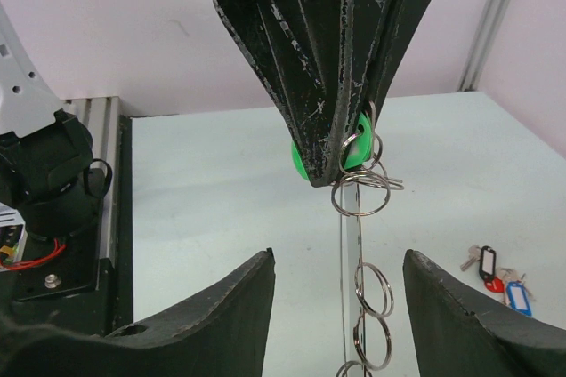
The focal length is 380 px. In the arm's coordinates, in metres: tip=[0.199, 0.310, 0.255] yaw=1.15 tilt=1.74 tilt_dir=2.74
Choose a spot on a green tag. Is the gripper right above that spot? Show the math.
Green tag: pixel (363, 141)
Where the gripper would land: below the image
Gap right in the image ~ 0.004 m
Gap up in the image ~ 0.018 m
Image right, in the arm's axes = (cos(yaw), sin(yaw)) = (cos(1.15), sin(1.15)) = (0.408, 0.913)
Image up, in the arm's axes = (-sin(yaw), cos(yaw)) = (-0.913, 0.408)
Move = gap right * image right + gap up * image up = 0.004 * (0.408, 0.913) + 0.018 * (-0.913, 0.408) = (-0.015, 0.011) m
New position = tip + move = (0.199, 0.310) + (-0.015, 0.011) = (0.184, 0.321) m
Length of the move = sqrt((-0.015)**2 + 0.011**2) = 0.019 m
Lined up (within 0.02 m)? 0.019 < 0.02, so yes
